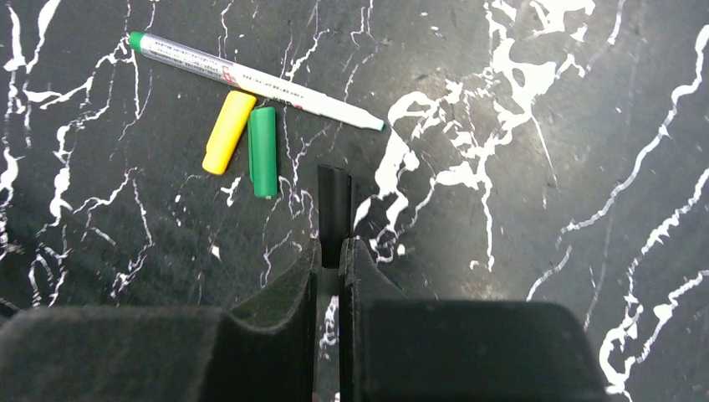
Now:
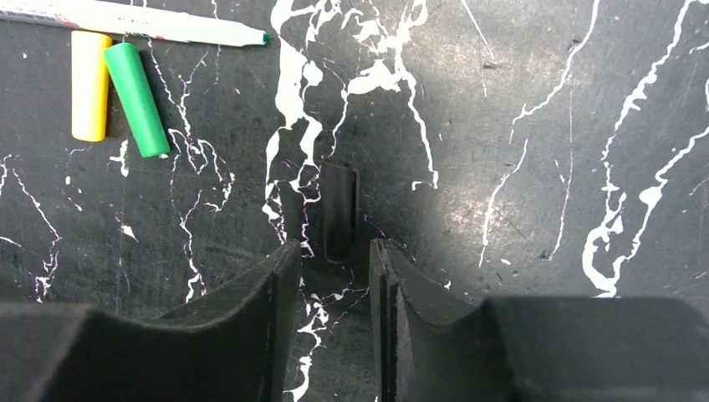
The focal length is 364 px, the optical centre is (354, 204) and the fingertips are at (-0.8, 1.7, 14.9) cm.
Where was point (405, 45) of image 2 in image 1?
[490, 156]
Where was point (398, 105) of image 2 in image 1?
[473, 199]
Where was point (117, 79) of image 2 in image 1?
[255, 132]
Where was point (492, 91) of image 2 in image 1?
[550, 204]
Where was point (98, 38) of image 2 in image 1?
[249, 98]
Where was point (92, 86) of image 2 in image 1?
[230, 131]
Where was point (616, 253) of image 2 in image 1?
[629, 354]
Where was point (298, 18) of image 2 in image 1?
[410, 118]
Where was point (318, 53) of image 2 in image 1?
[419, 146]
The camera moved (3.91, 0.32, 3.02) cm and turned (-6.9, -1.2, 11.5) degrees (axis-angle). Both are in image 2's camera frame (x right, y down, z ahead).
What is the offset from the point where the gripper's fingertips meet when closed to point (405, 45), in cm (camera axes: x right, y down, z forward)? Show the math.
Same point in image 1: (490, 156)
Lens distortion: small
Corrected for the turn = (490, 156) rotated by (6.9, 1.2, -11.5) degrees = (485, 82)
Disparity in x = 485 − 405 = 80 px
Pixels from centre = 485 − 354 = 131 px
Depth = (focal length × move right − pixels from centre × move ahead) ÷ disparity = (364 × 3.91 − 131 × 3.02) ÷ 80 = (1423.24 − 395.62) ÷ 80 = 1027.62 ÷ 80 = 12.8 cm
Right of the camera = (x − centre x) × depth ÷ focal length = (405 − 354) × 12.8 ÷ 364 = 1.8 cm
Down from the camera = (y − centre y) × depth ÷ focal length = (45 − 204) × 12.8 ÷ 364 = -5.6 cm
Offset = (right, down, depth) − fingertips = (1.8, -5.6, 12.8) − (-0.8, 1.7, 14.9) = (2.6, -7.3, -2.1) cm
Would closing now pinch that exact spot? no
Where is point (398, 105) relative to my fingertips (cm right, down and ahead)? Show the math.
Same point in image 1: (473, 199)
Lens distortion: small
Corrected for the turn = (473, 199) rotated by (6.9, 1.2, -11.5) degrees = (475, 130)
Disparity in x = 475 − 398 = 77 px
Pixels from centre = 475 − 354 = 121 px
Depth = (focal length × move right − pixels from centre × move ahead) ÷ disparity = (364 × 3.91 − 121 × 3.02) ÷ 77 = (1423.24 − 365.42) ÷ 77 = 1057.82 ÷ 77 = 13.7 cm
Right of the camera = (x − centre x) × depth ÷ focal length = (398 − 354) × 13.7 ÷ 364 = 1.7 cm
Down from the camera = (y − centre y) × depth ÷ focal length = (105 − 204) × 13.7 ÷ 364 = -3.7 cm
Offset = (right, down, depth) − fingertips = (1.7, -3.7, 13.7) − (-0.8, 1.7, 14.9) = (2.5, -5.4, -1.2) cm
Would closing now pinch that exact spot? no
